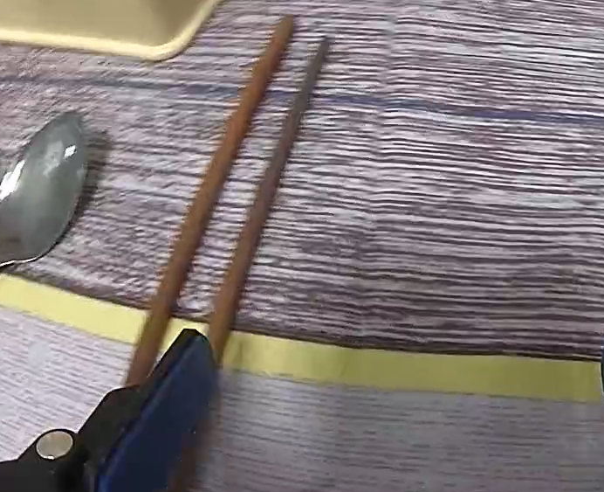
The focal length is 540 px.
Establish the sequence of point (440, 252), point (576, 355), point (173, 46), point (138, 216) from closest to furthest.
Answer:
point (576, 355), point (440, 252), point (138, 216), point (173, 46)

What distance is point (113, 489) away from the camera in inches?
2.98

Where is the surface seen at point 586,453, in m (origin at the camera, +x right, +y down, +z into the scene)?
(0.069, 0.055, 0.115)

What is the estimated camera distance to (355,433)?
0.425 feet

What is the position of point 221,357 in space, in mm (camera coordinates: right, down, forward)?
(-23, 31, 145)

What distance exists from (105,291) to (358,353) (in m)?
0.08

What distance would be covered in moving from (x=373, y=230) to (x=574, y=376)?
71 millimetres

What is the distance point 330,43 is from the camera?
0.20 m

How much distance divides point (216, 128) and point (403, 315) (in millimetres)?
92

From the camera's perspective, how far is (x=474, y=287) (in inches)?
5.61

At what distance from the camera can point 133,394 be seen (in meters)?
0.09

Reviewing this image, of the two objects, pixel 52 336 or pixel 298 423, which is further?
pixel 52 336

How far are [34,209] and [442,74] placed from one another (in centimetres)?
15.0

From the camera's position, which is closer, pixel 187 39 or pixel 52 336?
pixel 52 336

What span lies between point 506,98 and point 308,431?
5.00 inches

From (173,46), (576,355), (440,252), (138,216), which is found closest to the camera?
(576,355)

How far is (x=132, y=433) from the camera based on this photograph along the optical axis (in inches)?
3.32

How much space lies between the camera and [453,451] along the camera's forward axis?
12.3 centimetres

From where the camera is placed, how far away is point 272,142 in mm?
177

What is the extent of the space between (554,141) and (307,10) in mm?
114

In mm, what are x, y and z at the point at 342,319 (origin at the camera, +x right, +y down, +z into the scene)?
(11, 20, 145)

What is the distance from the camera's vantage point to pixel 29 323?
158mm

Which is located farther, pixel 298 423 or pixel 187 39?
pixel 187 39
